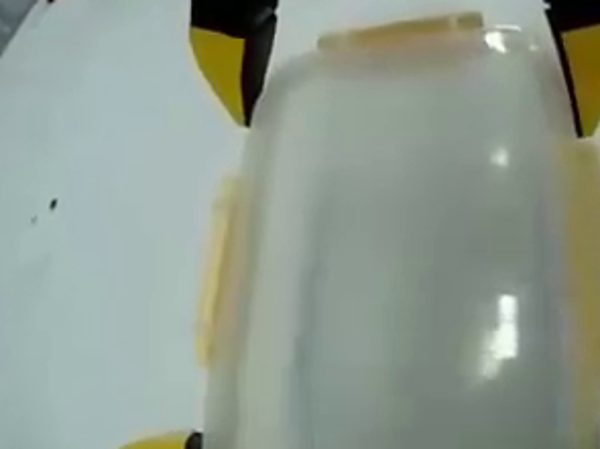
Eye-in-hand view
The depth of the surface at (198, 131) is 27 cm.
As the crow flies, the surface at (428, 61) to the white table near (43, 295) is 31 cm.
Comparing the white table near (43, 295) and the surface at (328, 183), the smaller distance from the camera belongs to the surface at (328, 183).
Looking through the camera, the surface at (70, 114) is about 38 cm away.
The image puts the surface at (188, 291) at a depth of 22 cm.
